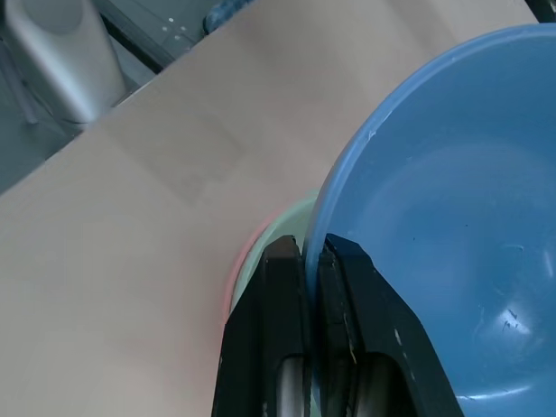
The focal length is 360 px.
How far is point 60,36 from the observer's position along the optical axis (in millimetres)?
310

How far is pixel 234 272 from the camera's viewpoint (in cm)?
22.1

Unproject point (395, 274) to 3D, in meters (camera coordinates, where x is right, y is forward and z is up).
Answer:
(0.040, 0.121, -0.023)

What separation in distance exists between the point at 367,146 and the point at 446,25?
1.447 ft

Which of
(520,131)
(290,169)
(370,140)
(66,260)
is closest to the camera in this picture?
(370,140)

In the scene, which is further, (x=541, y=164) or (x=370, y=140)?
(x=541, y=164)

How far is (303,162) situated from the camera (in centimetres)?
27.0

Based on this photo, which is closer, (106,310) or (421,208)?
(421,208)

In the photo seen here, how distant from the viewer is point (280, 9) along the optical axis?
0.954 ft

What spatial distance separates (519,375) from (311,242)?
116mm

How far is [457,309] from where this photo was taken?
12.9 cm

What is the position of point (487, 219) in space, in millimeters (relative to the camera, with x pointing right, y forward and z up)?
(76, 128, -4)

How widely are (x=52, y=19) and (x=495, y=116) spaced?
0.35 m

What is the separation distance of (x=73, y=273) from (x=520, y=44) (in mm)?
202

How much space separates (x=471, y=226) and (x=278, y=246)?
0.08 meters

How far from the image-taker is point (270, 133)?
0.26 m

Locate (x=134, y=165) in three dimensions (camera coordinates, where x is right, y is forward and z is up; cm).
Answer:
(-8.5, 20.7, 2.5)

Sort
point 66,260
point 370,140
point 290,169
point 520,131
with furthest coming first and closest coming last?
point 290,169 > point 66,260 > point 520,131 > point 370,140

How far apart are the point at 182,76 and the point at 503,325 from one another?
0.732 feet

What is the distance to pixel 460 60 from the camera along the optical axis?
8.0 centimetres

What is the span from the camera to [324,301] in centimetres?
6.7

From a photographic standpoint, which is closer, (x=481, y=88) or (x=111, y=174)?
(x=481, y=88)

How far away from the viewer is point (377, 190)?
0.372ft
